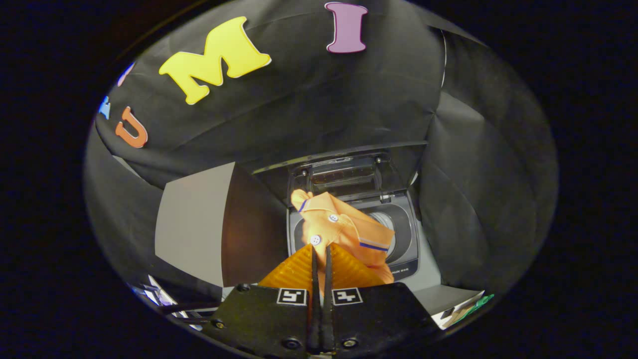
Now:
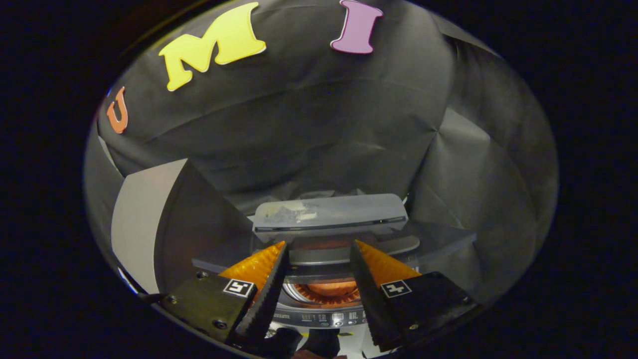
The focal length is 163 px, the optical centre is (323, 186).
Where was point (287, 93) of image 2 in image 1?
[298, 94]
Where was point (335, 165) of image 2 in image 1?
[349, 147]
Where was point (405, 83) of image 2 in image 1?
[400, 73]
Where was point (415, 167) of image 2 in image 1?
[419, 145]
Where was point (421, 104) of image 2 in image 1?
[416, 91]
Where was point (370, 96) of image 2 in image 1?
[370, 87]
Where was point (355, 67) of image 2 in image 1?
[352, 64]
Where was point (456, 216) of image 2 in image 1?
[459, 188]
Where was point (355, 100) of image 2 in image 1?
[357, 92]
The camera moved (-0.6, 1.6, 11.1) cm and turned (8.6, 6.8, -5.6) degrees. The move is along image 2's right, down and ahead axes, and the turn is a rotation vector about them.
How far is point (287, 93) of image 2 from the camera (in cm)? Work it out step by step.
Match in image 1: (298, 94)
Lens distortion: too large to triangulate
Depth ≈ 41.7 cm
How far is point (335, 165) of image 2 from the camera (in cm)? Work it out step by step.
Match in image 1: (349, 147)
Lens distortion: small
Without the rotation = (349, 147) rotated by (-8.6, -6.8, 5.6) degrees = (331, 174)
Disparity in y = 174 - 165 = 9 px, too small to triangulate
Depth ≈ 79.2 cm
